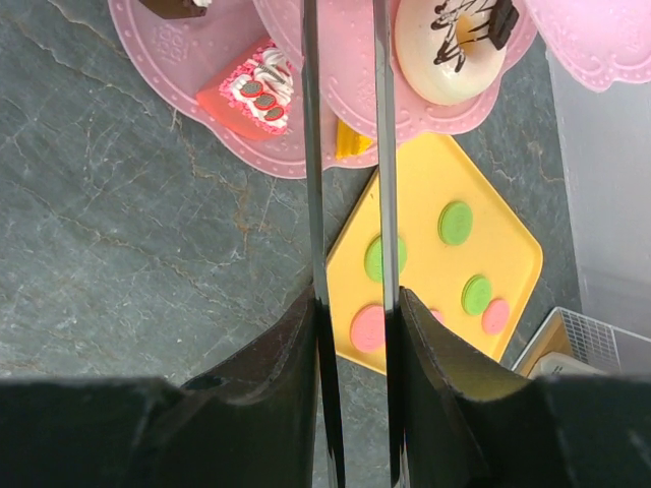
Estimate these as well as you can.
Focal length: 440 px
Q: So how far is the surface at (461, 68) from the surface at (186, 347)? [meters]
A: Around 0.247 m
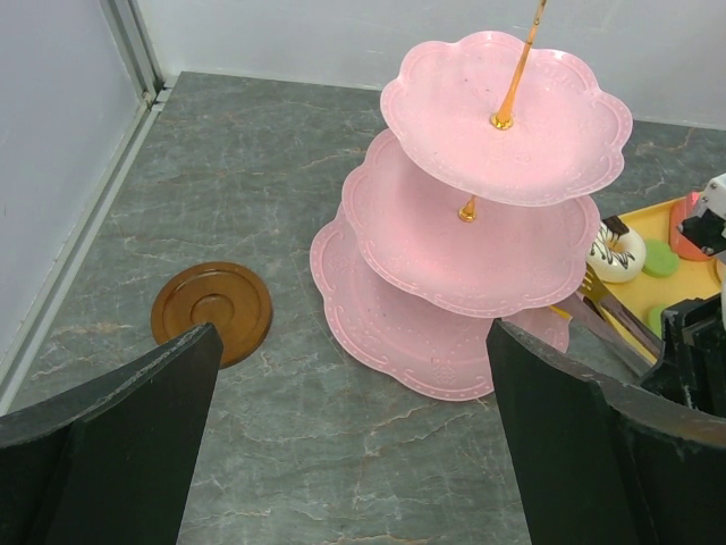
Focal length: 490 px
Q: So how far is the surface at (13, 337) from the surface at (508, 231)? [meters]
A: Around 0.495 m
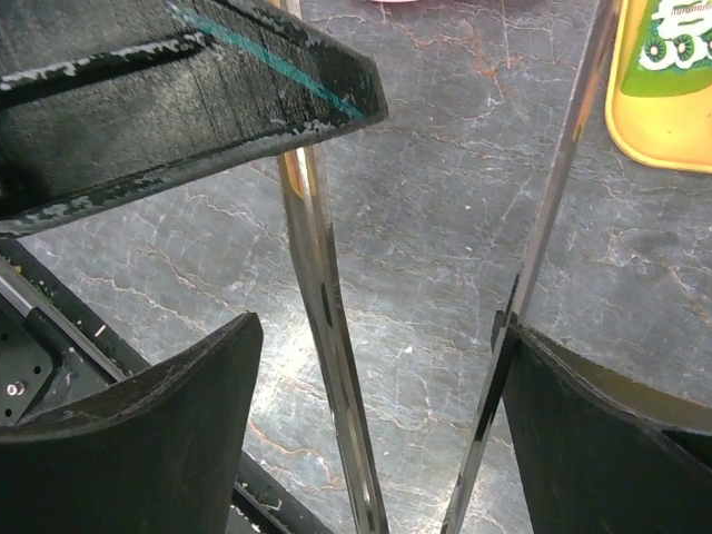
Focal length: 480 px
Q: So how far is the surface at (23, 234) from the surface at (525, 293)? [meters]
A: Around 0.253 m
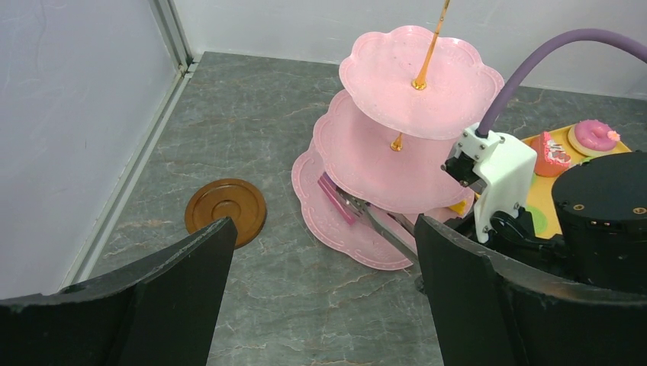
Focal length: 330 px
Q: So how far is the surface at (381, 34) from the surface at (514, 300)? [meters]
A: Around 0.333 m
